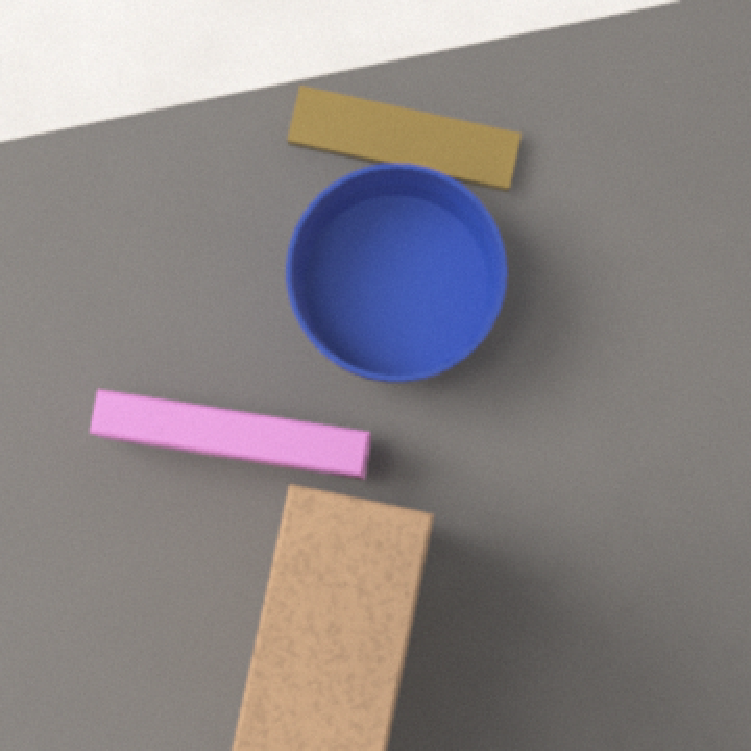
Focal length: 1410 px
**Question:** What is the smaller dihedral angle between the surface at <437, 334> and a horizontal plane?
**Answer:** 0 deg

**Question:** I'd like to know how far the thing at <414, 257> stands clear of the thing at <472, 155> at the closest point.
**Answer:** 7 millimetres

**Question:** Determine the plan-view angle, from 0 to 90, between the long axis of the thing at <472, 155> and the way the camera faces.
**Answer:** 73 deg

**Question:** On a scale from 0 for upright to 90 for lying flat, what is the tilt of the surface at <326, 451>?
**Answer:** 90 deg

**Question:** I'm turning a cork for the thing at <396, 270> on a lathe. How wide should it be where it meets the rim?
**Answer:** 54 millimetres

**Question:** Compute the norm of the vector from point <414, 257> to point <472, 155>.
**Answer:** 33 millimetres

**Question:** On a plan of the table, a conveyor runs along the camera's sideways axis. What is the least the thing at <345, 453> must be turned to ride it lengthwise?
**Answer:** 9 deg

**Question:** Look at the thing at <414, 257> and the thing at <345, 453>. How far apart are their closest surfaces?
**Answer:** 13 millimetres

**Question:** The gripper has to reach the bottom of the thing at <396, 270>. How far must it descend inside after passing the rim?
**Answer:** 20 millimetres

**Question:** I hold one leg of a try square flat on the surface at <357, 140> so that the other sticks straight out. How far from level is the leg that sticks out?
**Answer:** 90 deg

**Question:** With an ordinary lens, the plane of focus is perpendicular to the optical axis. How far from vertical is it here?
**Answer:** 83 deg

